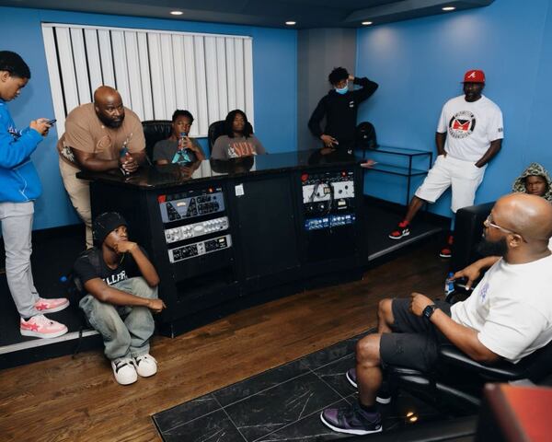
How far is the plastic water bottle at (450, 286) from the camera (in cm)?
239.6
